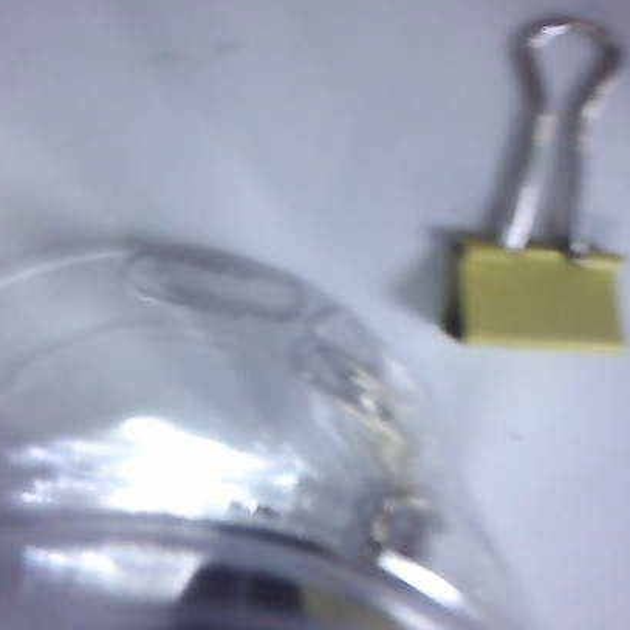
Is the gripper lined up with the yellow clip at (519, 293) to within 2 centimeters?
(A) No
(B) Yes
(A)
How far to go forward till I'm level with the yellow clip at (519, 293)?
26 millimeters
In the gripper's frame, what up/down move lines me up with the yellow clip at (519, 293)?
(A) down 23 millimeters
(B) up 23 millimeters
(B)
